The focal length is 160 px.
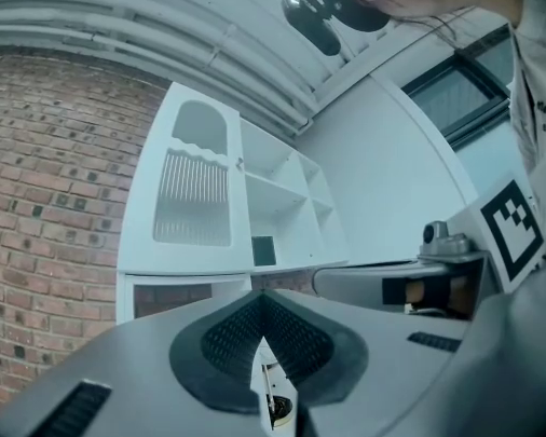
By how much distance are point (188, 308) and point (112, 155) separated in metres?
0.791

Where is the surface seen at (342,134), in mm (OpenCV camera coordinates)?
(648, -760, 1335)

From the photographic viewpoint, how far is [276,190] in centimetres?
67.4

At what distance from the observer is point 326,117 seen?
1.479 metres

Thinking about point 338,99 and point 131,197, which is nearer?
point 131,197

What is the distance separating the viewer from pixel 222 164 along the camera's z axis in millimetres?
458

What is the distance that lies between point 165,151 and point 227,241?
27.6cm

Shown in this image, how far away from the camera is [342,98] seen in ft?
4.425

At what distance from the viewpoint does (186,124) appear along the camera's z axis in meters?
0.483

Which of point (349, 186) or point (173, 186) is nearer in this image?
point (173, 186)

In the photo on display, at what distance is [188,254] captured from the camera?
30.4 centimetres

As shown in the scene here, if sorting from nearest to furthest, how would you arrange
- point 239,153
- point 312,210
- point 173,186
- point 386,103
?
point 173,186 < point 239,153 < point 312,210 < point 386,103

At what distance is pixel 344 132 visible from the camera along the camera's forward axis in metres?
1.323

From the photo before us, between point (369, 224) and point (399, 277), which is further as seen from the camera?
point (369, 224)

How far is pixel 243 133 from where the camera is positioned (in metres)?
0.722

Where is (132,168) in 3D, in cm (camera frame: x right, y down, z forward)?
(-58.7, -20.4, 52.2)

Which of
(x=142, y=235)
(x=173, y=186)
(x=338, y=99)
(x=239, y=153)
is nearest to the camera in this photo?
(x=142, y=235)

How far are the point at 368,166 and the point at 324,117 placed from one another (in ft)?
2.527

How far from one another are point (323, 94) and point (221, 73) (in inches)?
40.50

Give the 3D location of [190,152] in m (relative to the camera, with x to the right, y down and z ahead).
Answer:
(-0.224, -0.180, 0.391)

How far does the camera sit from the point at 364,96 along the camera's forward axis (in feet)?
3.881

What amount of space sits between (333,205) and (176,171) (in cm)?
88.5

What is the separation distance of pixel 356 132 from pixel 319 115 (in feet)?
1.674
